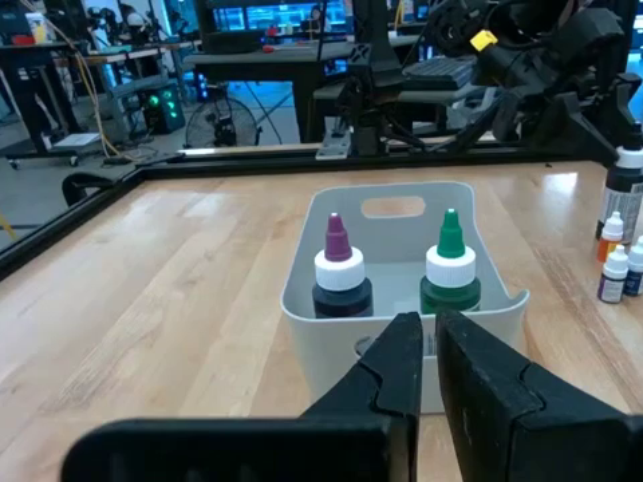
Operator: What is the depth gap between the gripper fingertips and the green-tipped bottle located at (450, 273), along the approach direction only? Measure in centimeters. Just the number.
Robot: 12.3
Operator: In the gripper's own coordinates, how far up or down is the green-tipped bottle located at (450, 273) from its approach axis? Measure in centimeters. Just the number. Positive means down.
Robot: +4.1
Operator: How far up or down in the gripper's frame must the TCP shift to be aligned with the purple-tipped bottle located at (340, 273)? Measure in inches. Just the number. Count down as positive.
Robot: +1.6
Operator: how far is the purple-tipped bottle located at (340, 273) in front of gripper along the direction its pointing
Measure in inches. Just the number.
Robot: 4.8
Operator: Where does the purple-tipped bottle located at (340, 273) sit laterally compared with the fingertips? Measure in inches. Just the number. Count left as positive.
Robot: +1.3
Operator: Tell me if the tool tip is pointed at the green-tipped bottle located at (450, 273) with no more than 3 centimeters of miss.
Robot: no
